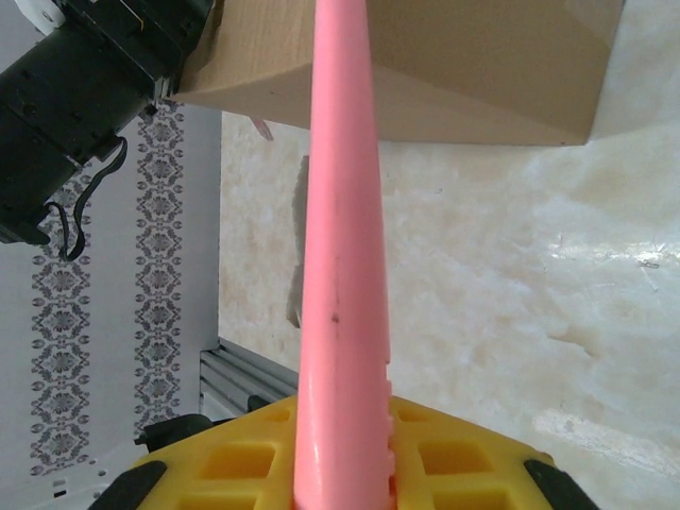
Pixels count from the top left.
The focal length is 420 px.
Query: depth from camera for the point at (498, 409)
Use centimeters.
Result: 25.8 cm.
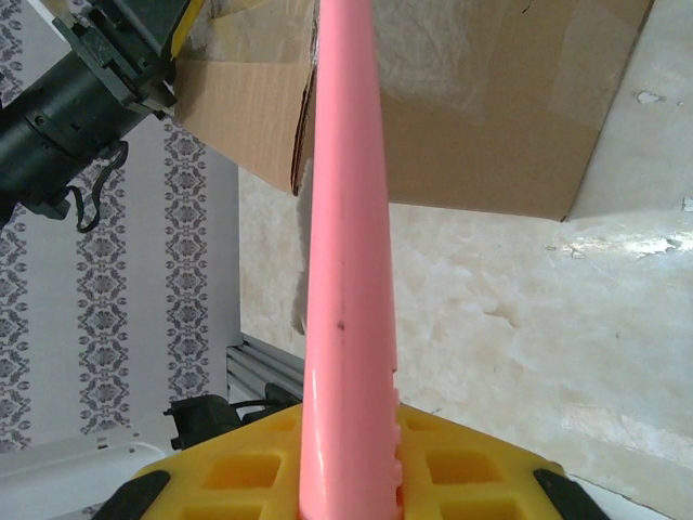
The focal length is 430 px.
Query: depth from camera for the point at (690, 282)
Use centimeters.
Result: 18.6 cm.
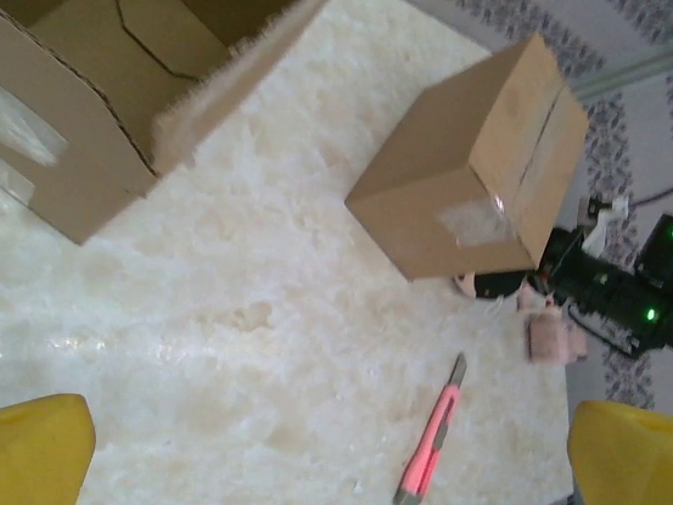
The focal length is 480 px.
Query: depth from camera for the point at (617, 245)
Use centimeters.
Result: 81.2 cm.
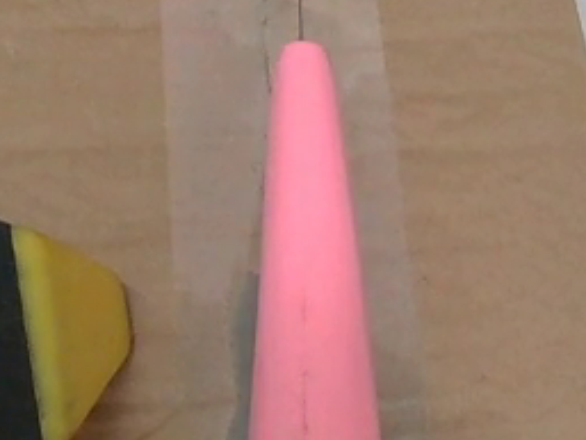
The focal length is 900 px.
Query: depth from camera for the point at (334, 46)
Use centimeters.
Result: 18.9 cm.
